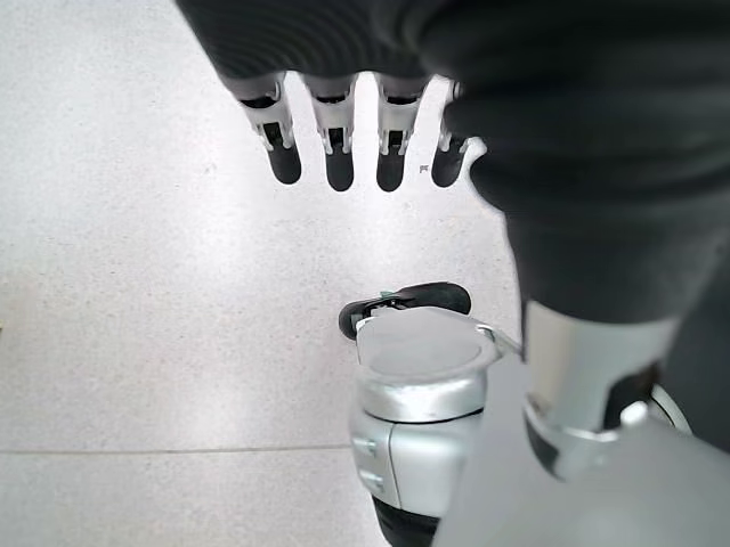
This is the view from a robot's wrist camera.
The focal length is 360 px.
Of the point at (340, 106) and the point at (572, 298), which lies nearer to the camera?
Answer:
the point at (572, 298)
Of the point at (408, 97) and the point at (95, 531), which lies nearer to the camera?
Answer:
the point at (408, 97)
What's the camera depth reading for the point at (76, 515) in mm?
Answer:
498 millimeters
